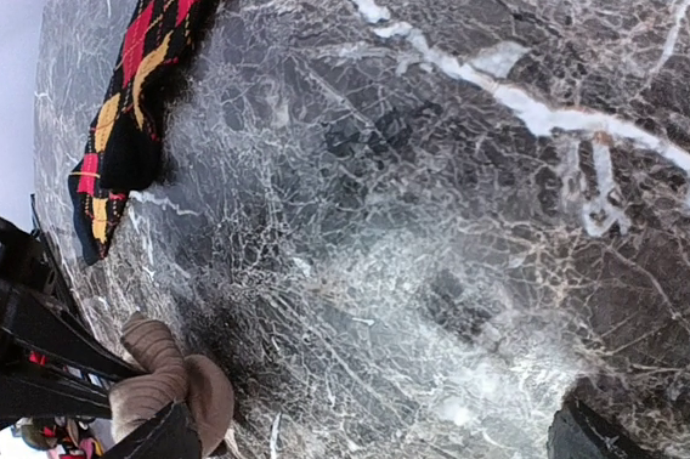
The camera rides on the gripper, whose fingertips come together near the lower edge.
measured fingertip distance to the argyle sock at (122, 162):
190 millimetres
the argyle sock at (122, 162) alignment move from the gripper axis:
left by 135 millimetres / up by 41 millimetres
